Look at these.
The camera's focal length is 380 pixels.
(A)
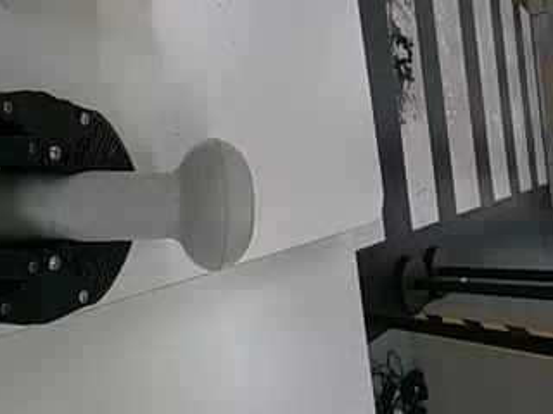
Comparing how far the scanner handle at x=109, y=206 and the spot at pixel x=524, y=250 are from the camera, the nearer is the scanner handle at x=109, y=206.
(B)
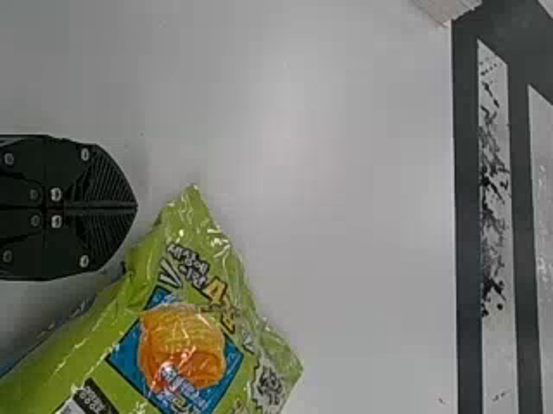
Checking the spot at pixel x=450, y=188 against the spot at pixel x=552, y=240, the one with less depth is the spot at pixel x=450, y=188.
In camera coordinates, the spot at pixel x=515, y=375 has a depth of 2.22 meters.
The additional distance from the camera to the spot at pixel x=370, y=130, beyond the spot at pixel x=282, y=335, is 0.09 meters.
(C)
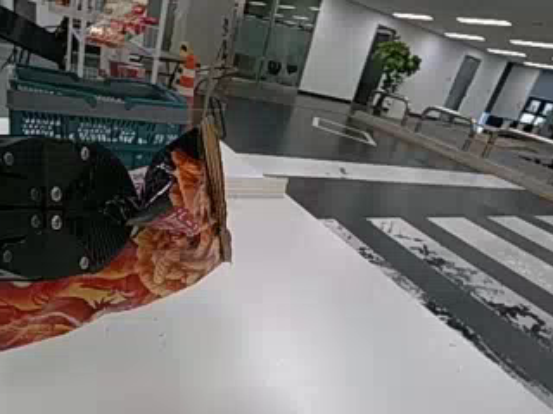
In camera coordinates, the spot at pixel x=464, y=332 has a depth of 1.93 meters.
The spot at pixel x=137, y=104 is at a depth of 0.64 meters.
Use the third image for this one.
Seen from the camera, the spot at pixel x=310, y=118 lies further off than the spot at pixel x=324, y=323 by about 6.52 meters.
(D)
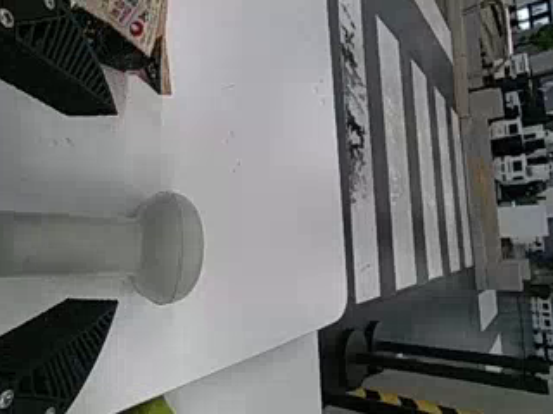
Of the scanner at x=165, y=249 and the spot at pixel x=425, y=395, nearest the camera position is the scanner at x=165, y=249.
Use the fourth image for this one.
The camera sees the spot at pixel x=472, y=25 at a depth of 6.88 meters.
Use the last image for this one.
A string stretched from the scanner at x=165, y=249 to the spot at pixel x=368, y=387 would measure 2.33 meters.
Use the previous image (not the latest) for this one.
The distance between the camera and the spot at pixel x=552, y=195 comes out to 5.53 meters.
